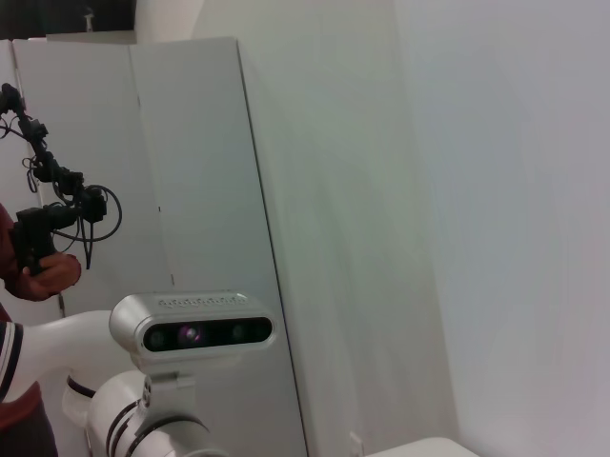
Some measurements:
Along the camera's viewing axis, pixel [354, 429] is 64.9 inches out.
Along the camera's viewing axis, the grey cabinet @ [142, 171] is 82.2 inches out.
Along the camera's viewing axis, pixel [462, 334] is 30.8 inches out.
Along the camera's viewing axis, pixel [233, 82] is 83.9 inches out.
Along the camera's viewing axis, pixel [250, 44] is 78.7 inches out.
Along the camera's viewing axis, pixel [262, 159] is 82.2 inches out.
